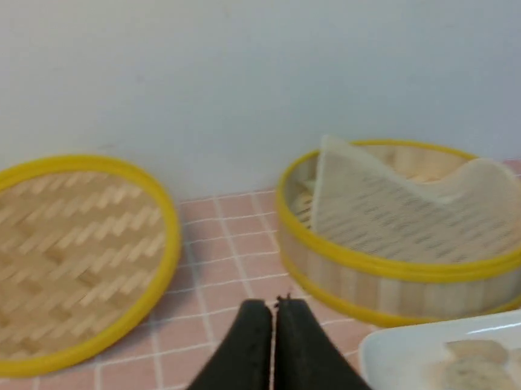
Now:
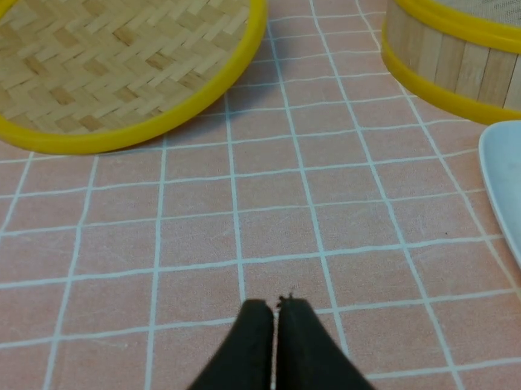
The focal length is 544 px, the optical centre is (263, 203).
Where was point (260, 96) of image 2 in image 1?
[180, 304]
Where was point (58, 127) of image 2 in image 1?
out of view
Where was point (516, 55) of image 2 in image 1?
[378, 277]
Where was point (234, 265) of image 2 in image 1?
out of view
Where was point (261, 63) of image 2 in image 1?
[180, 268]
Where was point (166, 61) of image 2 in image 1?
[94, 279]
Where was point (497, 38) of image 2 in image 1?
[363, 263]
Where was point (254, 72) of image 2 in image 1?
[174, 278]
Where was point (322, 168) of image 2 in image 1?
hidden
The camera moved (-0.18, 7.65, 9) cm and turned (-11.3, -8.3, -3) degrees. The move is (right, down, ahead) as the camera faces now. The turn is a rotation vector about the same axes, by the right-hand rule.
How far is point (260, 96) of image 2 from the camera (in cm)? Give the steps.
In image 1: (180, 304)
Lens distortion: small
Corrected for the turn = (180, 304) rotated by (11.3, 8.3, 3) degrees = (258, 193)
Shift in y = 193 - 96 = 97 px
Pixels from centre = 193 - 203 = -10 px
Depth = (focal length * move down - pixels from centre * move ahead) / shift = (544 * 7.65 - (-10) * 9) / 97 = (4161.6 - (-90)) / 97 = 4251.6 / 97 = 43.8 cm
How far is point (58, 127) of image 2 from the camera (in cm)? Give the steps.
In image 1: out of view, so can't triangulate
Depth ≈ 40.7 cm
